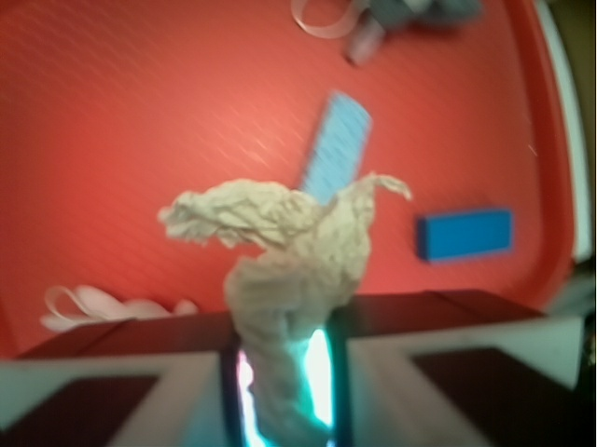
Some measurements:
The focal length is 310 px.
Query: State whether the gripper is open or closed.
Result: The gripper is mostly closed, with its jaws around an item.
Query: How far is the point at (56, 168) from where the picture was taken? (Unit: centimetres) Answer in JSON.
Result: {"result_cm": 17.0}
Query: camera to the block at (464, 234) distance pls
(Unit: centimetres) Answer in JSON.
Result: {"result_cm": 18.6}
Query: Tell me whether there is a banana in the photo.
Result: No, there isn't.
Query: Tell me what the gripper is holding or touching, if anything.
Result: A crumpled, off-white piece of paper
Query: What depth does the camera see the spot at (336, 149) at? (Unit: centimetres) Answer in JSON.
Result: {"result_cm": 16.7}
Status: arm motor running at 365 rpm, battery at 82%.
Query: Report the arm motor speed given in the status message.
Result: 365 rpm
